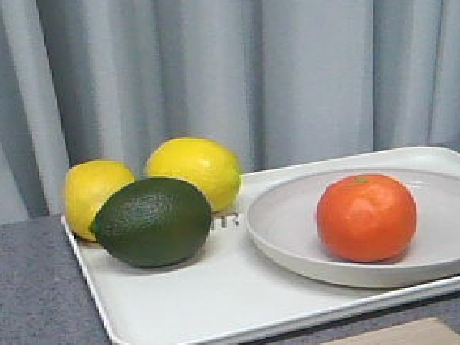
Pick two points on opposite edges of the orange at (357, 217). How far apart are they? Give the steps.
Physical size ≈ 6.9 cm
Endpoints: (315, 217), (416, 217)
Size in the image = 416 - 315 = 101 px
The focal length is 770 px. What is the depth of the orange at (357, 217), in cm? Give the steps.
Distance from the camera = focal length · physical size / size in the image = 770 · 6.9 / 101 = 52.6 cm
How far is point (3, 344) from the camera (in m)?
0.48
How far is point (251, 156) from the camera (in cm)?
76.6
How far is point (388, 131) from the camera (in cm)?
81.2
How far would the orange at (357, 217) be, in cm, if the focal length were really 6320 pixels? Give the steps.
Distance from the camera = focal length · physical size / size in the image = 6320 · 6.9 / 101 = 431.8 cm
